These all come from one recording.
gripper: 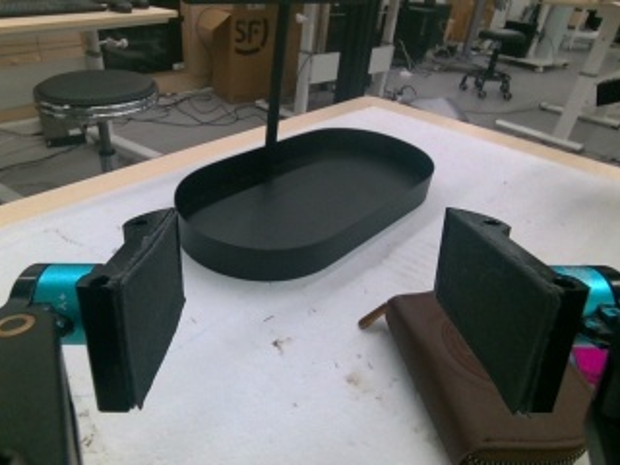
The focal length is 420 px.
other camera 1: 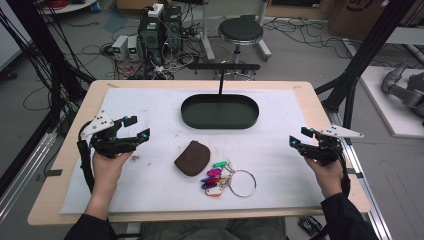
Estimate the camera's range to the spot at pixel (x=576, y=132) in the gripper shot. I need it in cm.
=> 275.7
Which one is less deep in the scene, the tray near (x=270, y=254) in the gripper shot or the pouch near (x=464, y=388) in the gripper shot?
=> pouch
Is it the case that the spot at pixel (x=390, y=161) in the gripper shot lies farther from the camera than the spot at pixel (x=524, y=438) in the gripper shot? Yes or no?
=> Yes.
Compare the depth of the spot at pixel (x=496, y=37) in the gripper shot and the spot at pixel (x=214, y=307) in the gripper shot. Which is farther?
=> spot at pixel (x=496, y=37) in the gripper shot
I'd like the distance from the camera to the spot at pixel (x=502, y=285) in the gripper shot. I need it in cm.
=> 8.5
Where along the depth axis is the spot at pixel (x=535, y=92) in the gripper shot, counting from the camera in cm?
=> 344.9
